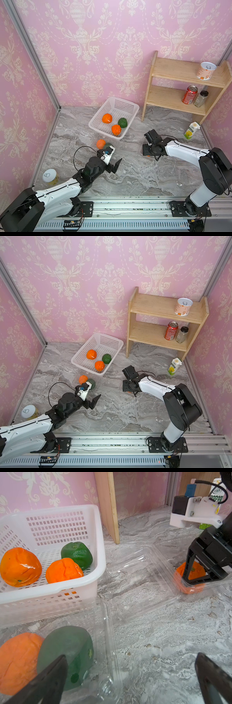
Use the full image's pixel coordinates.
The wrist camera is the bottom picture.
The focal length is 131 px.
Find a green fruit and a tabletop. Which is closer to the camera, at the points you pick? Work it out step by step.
Green fruit: at (68, 648), depth: about 15.6 cm
Tabletop: at (208, 632), depth: about 22.6 cm
Depths: 15.6 < 22.6
Answer: green fruit
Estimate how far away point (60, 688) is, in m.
0.09
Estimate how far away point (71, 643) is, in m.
0.16
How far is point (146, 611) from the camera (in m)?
0.26
